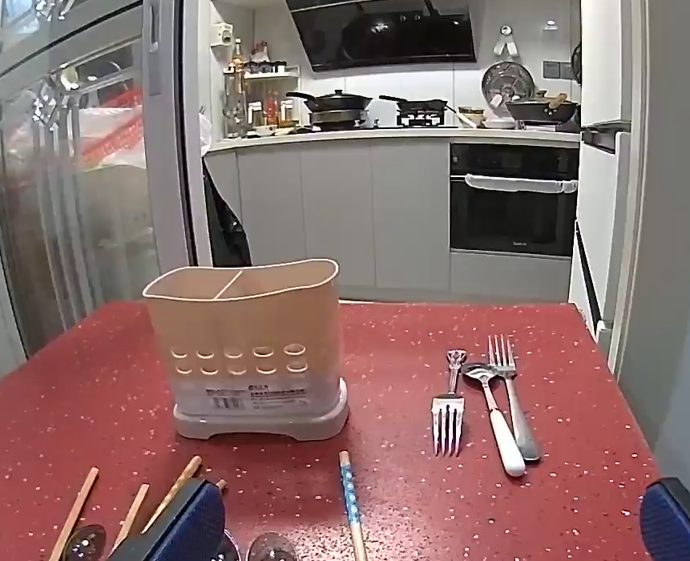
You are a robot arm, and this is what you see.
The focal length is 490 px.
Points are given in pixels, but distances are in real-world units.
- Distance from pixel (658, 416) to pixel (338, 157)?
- I'd say 184.1 cm.
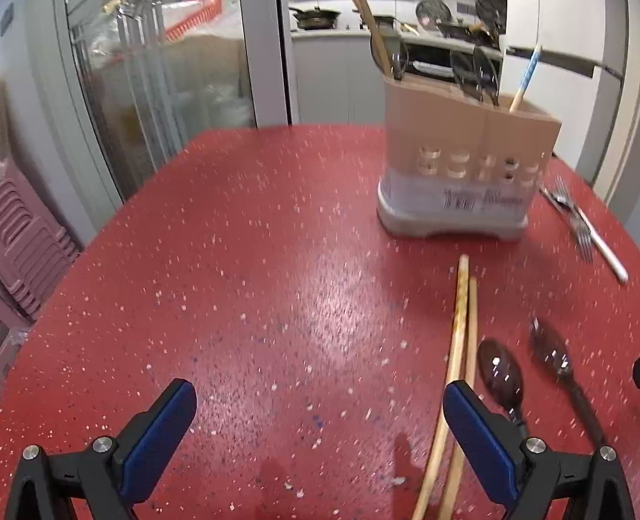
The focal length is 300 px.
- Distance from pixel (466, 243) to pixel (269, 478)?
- I'd say 14.4 cm.
